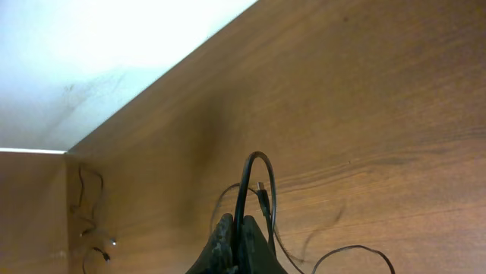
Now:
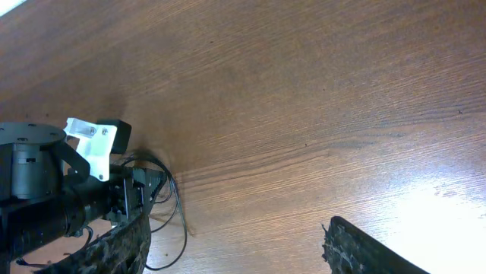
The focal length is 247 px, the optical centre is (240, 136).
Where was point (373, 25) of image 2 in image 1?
[404, 59]
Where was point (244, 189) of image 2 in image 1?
[298, 201]
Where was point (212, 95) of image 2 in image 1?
[274, 125]
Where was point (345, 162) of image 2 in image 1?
[387, 178]
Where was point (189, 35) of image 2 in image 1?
[259, 83]
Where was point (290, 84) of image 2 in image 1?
[334, 113]
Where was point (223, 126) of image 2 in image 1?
[282, 148]
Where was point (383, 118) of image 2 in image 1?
[422, 136]
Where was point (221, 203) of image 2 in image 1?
[279, 213]
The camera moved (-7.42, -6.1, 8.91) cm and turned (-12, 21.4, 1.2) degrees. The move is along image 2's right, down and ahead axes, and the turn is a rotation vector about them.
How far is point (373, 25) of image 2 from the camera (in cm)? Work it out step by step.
Match in image 1: (404, 59)
Lens distortion: small
Without the rotation = (404, 59) rotated by (12, -21.4, -1.2) degrees = (299, 12)
Disparity in x = 299 − 373 = -74 px
Pixels from centre = 299 − 240 = 59 px
Depth = (focal length × move right − pixels from centre × move ahead) ÷ disparity = (247 × (-7.42) − 59 × 8.91) ÷ (-74) = (-1832.74 − 525.69) ÷ (-74) = -2358.43 ÷ (-74) = 31.9 cm
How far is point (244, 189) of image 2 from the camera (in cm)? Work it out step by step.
Match in image 1: (298, 201)
Lens distortion: small
Without the rotation = (298, 201) rotated by (12, -21.4, -1.2) degrees = (205, 146)
Disparity in y = 146 − 189 = -43 px
Pixels from centre = 146 − 136 = 10 px
Depth = (focal length × move down − pixels from centre × move ahead) ÷ disparity = (247 × (-6.1) − 10 × 8.91) ÷ (-43) = (-1506.7 − 89.1) ÷ (-43) = -1595.8 ÷ (-43) = 37.1 cm
